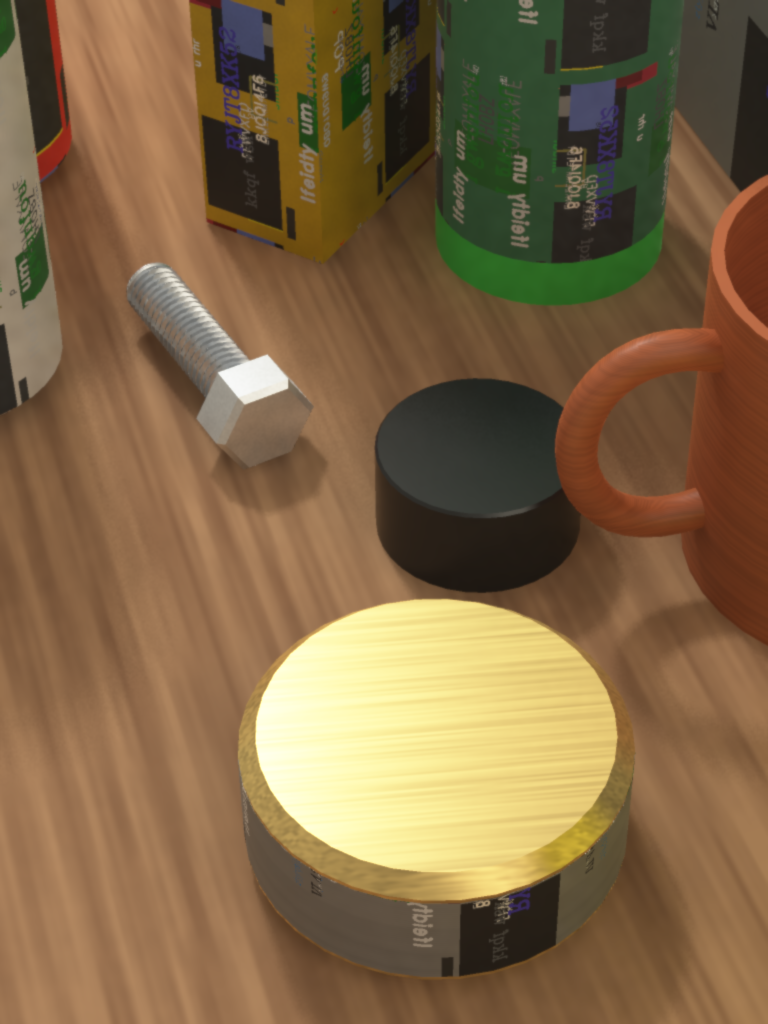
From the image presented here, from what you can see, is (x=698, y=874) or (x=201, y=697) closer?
(x=698, y=874)

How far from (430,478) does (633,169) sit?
4.88 inches

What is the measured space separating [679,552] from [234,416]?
4.67 inches

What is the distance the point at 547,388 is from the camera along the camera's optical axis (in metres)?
0.615

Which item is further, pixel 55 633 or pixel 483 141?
pixel 483 141

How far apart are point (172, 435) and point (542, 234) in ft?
0.386

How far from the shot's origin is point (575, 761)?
0.472m

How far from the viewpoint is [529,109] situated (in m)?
0.598

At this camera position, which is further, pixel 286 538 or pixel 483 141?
pixel 483 141

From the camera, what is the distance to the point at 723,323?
1.659ft

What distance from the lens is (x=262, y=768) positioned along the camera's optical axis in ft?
1.548

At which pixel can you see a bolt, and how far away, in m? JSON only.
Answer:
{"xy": [221, 371], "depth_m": 0.583}

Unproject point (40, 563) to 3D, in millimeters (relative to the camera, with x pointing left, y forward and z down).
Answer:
(87, 567, 13)

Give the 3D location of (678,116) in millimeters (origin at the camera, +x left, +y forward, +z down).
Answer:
(-93, 712, -125)

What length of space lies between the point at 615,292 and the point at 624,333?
0.018 m

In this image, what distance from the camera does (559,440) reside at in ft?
1.710

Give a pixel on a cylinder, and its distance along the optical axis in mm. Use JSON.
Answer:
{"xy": [473, 486], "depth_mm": 547}

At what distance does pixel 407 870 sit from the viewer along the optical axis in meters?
0.452

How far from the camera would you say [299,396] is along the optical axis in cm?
58.5
